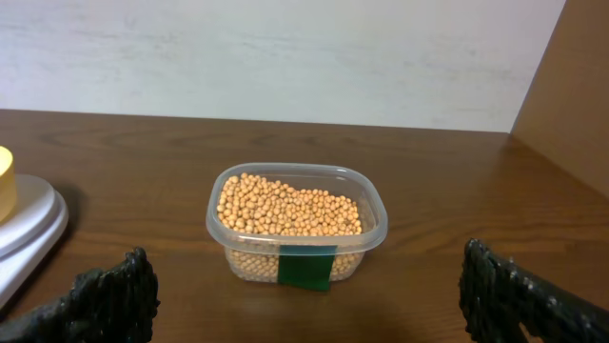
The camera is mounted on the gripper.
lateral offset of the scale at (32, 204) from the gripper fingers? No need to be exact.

Left 259 millimetres.

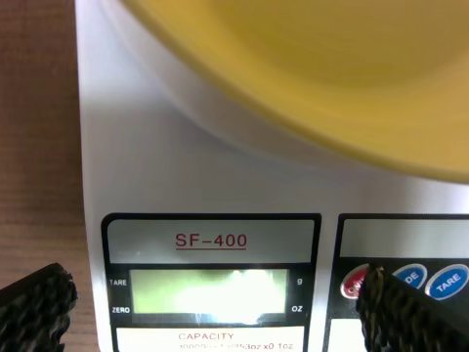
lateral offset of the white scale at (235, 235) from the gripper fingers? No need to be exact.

Right 6 millimetres.

